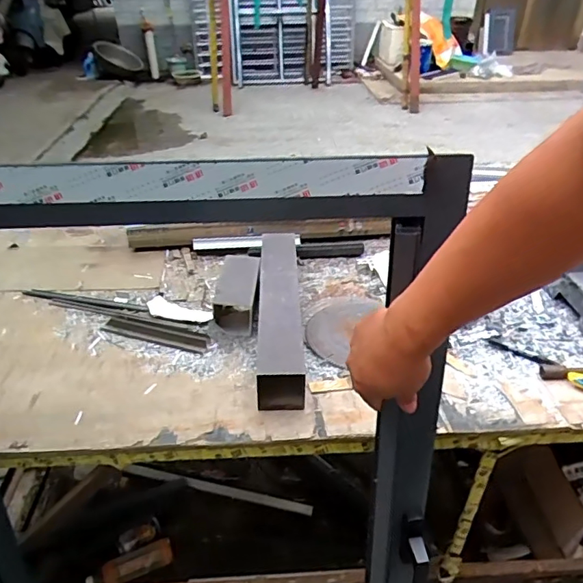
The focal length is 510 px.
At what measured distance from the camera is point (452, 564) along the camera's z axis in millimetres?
1067

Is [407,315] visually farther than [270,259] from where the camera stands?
No

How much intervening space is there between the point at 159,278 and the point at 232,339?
1.036 ft

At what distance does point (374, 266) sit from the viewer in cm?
124.7

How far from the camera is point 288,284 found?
1.048 metres

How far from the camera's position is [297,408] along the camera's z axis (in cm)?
85.9

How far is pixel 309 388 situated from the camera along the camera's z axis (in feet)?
2.977

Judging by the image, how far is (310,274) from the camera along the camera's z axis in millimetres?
1267

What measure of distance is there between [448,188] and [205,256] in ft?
2.725

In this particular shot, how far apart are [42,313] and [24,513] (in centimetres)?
77.0

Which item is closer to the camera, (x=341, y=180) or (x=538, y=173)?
(x=538, y=173)

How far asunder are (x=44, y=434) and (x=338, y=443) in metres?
0.466

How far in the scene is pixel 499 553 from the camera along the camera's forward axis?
1306mm

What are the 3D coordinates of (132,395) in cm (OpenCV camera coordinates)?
(-28.0, 18.3, 89.1)

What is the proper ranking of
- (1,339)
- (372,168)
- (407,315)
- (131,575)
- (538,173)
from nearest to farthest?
(538,173), (407,315), (372,168), (1,339), (131,575)

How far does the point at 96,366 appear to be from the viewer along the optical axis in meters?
0.972

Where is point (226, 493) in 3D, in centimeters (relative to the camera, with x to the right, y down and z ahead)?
(-19.4, 60.1, 150.3)

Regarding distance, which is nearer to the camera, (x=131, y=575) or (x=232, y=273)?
(x=232, y=273)

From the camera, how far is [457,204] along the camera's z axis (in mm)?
584

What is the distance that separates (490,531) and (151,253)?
1171mm

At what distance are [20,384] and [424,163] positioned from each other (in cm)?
79.3

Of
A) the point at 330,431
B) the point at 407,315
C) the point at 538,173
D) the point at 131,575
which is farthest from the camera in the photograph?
the point at 131,575

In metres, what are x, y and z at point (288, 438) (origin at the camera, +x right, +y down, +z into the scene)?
(-0.005, 0.231, 0.797)
